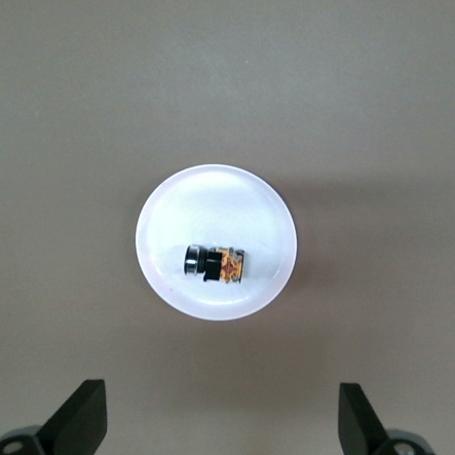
Q: How much do the fingers need to go left or right to get in line with the switch at (215, 264)?
A) right by 28 mm
B) left by 28 mm
A: B
Q: Tell me how much farther the gripper must advance to line up with the switch at (215, 264).
A) 289 mm
B) 436 mm
A: A
